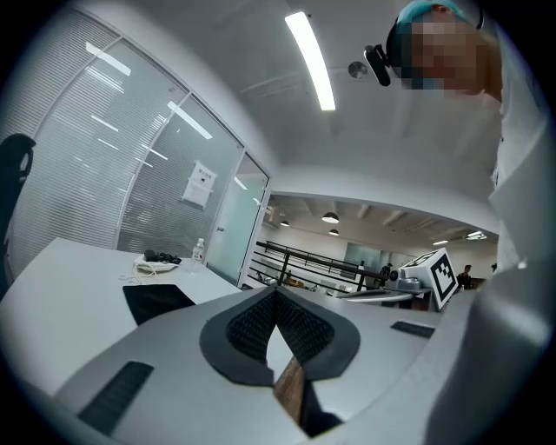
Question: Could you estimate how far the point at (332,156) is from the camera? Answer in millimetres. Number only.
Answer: 2355

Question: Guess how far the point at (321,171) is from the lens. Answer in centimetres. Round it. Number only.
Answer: 240

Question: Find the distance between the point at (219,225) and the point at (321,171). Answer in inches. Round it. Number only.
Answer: 82

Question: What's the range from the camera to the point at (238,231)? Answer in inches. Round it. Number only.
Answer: 91

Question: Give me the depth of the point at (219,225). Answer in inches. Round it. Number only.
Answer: 76

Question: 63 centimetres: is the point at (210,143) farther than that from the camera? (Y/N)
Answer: Y

